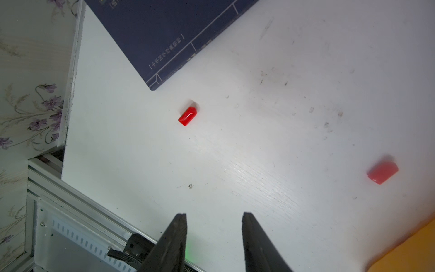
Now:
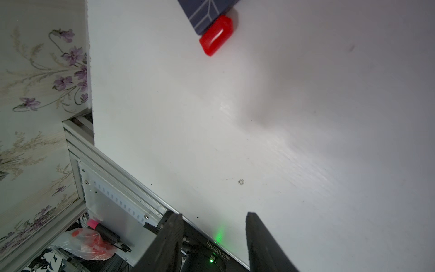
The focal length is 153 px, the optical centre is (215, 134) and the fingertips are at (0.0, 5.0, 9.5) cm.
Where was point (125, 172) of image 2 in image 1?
[91, 201]
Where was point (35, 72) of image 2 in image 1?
[16, 116]
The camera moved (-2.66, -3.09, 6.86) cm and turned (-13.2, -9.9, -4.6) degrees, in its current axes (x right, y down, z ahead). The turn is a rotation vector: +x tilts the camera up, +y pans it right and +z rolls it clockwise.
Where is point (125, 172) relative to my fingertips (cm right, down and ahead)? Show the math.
In image 1: (91, 201)
Lens distortion: small, but non-square pixels can throw off triangulation
Depth ≈ 24.3 cm
Right of the camera ≈ -14.3 cm
Down from the camera ≈ 5.7 cm
From the fingertips = (right, down, depth) − fingertips = (-14.3, 5.7, 24.3) − (0.0, 5.0, 9.5) = (-14.3, 0.7, 14.8) cm
Between the fingers? no
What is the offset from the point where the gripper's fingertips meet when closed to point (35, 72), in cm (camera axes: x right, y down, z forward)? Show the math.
In image 1: (16, 116)
Lens distortion: small
With the camera's turn undone = (16, 116) rotated by (13.2, 9.9, 4.6) degrees = (69, 72)
Disparity in x = 69 − 35 = 34 px
Pixels from centre = 69 − 215 = -146 px
Depth = (focal length × move right − pixels from centre × move ahead) / disparity = (153 × (-2.66) − (-146) × 6.86) / 34 = (-406.98 − (-1001.56)) / 34 = 594.58 / 34 = 17.5 cm
Right of the camera ≈ -20.7 cm
Down from the camera ≈ -6.6 cm
From the fingertips = (right, down, depth) − fingertips = (-20.7, -6.6, 17.5) − (0.0, 5.0, 9.5) = (-20.7, -11.6, 8.0) cm
Between the fingers? no
